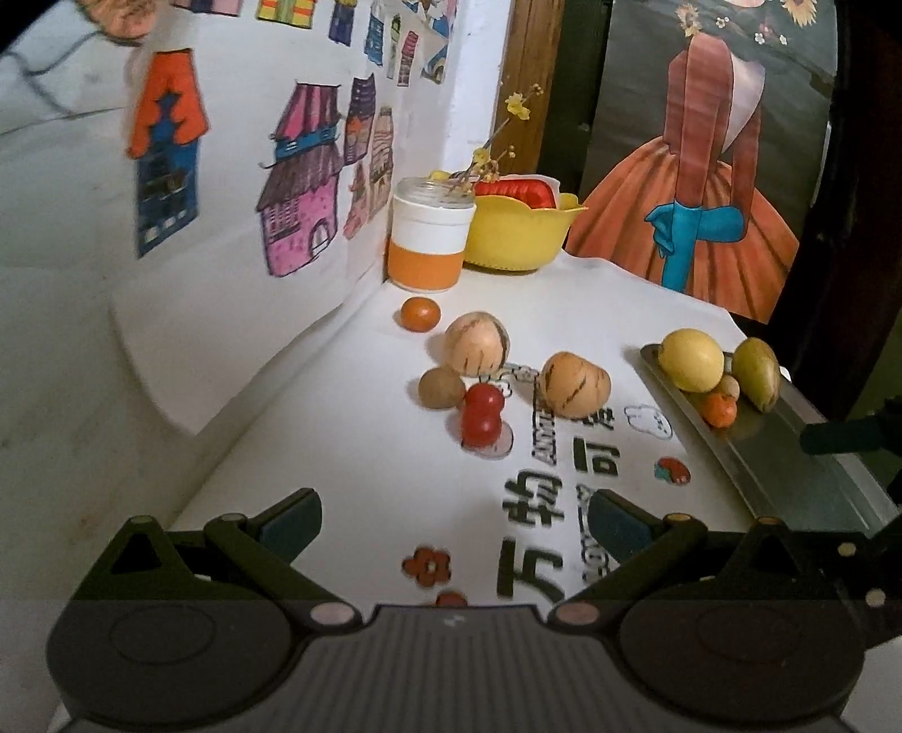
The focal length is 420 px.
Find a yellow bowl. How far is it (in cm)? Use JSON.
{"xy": [521, 231], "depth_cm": 44.1}
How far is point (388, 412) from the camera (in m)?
0.26
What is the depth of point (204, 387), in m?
0.16
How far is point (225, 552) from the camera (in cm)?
7.4
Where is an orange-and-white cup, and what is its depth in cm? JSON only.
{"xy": [430, 242], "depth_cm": 38.4}
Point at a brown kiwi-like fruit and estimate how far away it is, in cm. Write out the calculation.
Location: (441, 388)
Endpoints: (418, 391), (464, 384)
Size in the image = sqrt((464 - 418)^2 + (391 - 384)^2) = 47 px
Real size: about 2.9 cm
Depth = focal length * real size / size in the image = 420 * 2.9 / 47 = 25.9 cm
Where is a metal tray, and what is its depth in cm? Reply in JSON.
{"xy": [790, 451], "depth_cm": 27.6}
